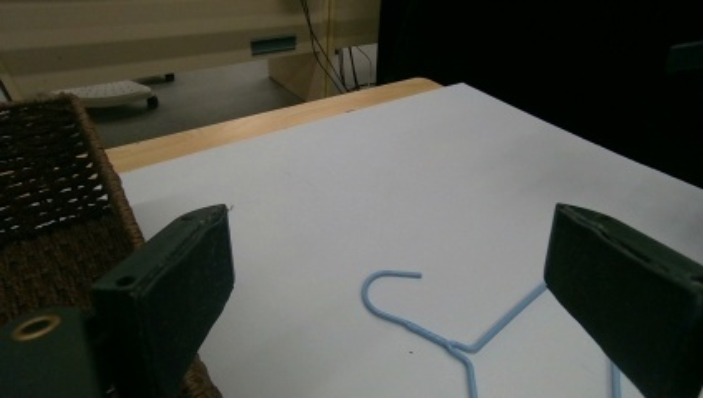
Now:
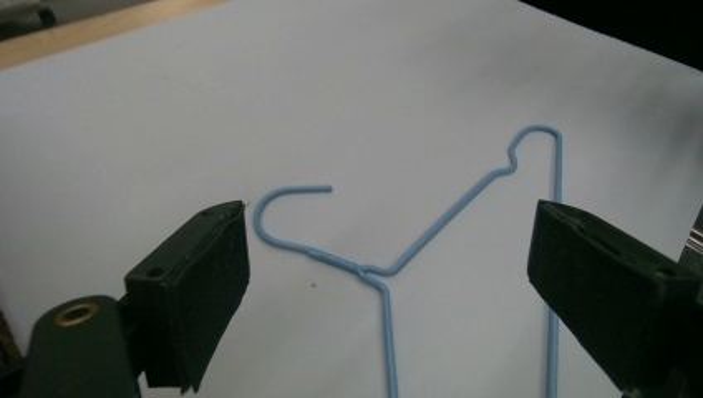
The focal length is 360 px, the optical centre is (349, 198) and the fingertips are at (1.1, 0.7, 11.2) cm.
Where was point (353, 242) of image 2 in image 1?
[441, 321]
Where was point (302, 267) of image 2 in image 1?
[401, 337]
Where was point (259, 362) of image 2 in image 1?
out of view
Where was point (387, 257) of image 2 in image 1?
[469, 336]
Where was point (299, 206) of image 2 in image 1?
[396, 286]
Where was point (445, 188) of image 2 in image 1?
[515, 284]
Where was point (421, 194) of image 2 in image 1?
[495, 287]
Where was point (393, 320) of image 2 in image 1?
[477, 391]
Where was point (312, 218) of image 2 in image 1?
[407, 297]
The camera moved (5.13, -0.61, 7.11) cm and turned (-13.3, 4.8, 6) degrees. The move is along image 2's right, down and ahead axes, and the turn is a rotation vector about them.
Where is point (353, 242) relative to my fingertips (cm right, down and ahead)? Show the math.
Same point in image 1: (441, 321)
Lens distortion: small
With the camera's turn undone = (441, 321) rotated by (13.3, -4.8, -6) degrees = (413, 224)
Parallax in x = 413 − 353 = 60 px
Pixels from centre = 413 − 349 = 64 px
Depth = (focal length × move right − pixels from centre × move ahead) ÷ parallax = (360 × 5.13 − 64 × 7.11) ÷ 60 = (1846.8 − 455.04) ÷ 60 = 1391.76 ÷ 60 = 23.2 cm
Right of the camera = (x − centre x) × depth ÷ focal length = (353 − 349) × 23.2 ÷ 360 = 0.3 cm
Down from the camera = (y − centre y) × depth ÷ focal length = (242 − 198) × 23.2 ÷ 360 = 2.8 cm
From the fingertips = (right, down, depth) − fingertips = (0.3, 2.8, 23.2) − (1.1, 0.7, 11.2) = (-0.8, 2.1, 12.0) cm
Is that point where the fingertips would close? no
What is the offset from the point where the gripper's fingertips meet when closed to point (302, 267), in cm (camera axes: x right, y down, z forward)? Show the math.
Same point in image 1: (401, 337)
Lens distortion: small
With the camera's turn undone = (401, 337) rotated by (13.3, -4.8, -6) degrees = (377, 243)
Parallax in x = 377 − 302 = 75 px
Pixels from centre = 377 − 349 = 28 px
Depth = (focal length × move right − pixels from centre × move ahead) ÷ parallax = (360 × 5.13 − 28 × 7.11) ÷ 75 = (1846.8 − 199.08) ÷ 75 = 1647.72 ÷ 75 = 22.0 cm
Right of the camera = (x − centre x) × depth ÷ focal length = (302 − 349) × 22.0 ÷ 360 = -2.9 cm
Down from the camera = (y − centre y) × depth ÷ focal length = (267 − 198) × 22.0 ÷ 360 = 4.2 cm
From the fingertips = (right, down, depth) − fingertips = (-2.9, 4.2, 22.0) − (1.1, 0.7, 11.2) = (-4.0, 3.5, 10.8) cm
Is that point where the fingertips would close? no
